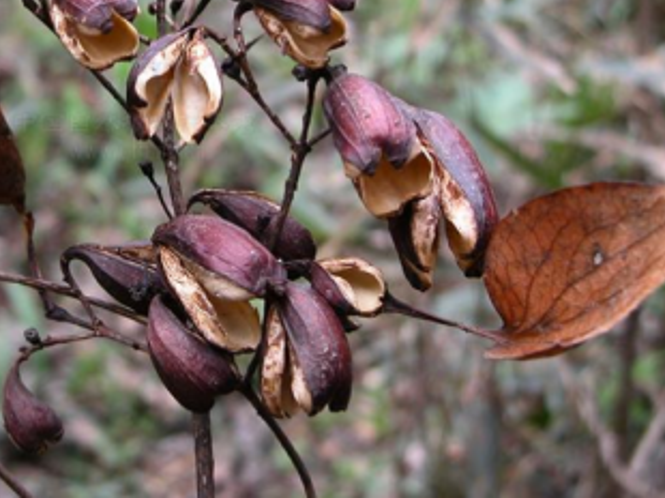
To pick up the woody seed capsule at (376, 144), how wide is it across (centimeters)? 0.9 cm
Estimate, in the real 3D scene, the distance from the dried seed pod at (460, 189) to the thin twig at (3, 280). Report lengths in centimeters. 5.7 cm
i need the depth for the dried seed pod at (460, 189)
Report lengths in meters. 0.221 m
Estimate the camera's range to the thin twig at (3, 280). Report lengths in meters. 0.232 m
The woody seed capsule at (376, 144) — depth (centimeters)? 21.8 cm
